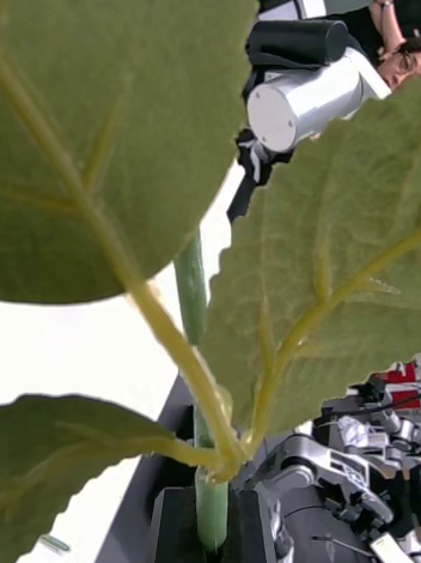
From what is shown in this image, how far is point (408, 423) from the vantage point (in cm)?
204.7

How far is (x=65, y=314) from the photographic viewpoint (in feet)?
1.714

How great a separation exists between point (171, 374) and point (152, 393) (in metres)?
0.063

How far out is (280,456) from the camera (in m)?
1.842

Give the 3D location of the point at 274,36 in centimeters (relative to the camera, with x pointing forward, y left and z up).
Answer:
(45.4, -6.3, 24.2)

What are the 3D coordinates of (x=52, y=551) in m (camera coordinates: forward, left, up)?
(0.447, 0.150, -0.255)

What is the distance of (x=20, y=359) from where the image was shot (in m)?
0.454

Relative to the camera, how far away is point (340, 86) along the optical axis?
0.456 m

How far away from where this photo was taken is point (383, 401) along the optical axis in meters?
1.951

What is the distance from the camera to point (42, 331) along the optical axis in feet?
1.594

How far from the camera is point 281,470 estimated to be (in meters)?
1.801

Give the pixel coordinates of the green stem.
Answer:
[211,514]
